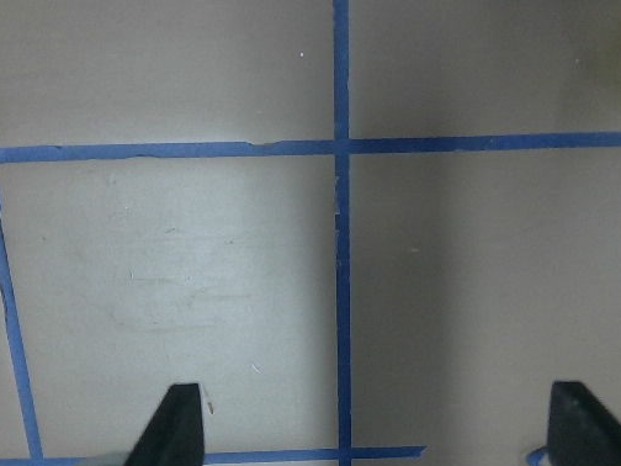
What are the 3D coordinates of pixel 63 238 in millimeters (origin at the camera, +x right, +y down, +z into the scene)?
(-170, 4, 405)

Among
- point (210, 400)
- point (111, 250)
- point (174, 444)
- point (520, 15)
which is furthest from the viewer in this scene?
point (210, 400)

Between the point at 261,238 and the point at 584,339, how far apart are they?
25.1cm

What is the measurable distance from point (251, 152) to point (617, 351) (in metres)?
0.31

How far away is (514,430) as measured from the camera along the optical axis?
440 mm

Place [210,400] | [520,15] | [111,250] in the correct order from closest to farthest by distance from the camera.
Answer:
1. [520,15]
2. [111,250]
3. [210,400]

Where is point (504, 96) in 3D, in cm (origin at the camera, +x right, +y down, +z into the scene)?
(12.8, -9.0, 37.9)

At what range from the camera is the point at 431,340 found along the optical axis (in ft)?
1.38

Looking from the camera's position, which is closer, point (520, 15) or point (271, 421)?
point (520, 15)

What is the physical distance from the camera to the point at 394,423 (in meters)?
0.44

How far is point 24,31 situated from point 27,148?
0.07 meters

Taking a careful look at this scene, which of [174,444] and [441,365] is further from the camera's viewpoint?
[441,365]

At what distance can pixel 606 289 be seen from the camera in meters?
0.41

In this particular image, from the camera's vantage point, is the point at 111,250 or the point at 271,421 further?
the point at 271,421

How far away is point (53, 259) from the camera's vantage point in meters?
0.41

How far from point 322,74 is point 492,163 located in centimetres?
12.9

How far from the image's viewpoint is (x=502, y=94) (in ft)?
1.24

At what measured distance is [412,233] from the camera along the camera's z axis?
402 millimetres

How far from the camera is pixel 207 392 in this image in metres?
0.43

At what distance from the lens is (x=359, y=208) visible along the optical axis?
39.8 cm

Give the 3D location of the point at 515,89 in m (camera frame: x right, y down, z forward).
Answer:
(0.135, -0.094, 0.378)

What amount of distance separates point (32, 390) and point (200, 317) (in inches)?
5.51

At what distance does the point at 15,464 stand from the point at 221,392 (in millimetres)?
173
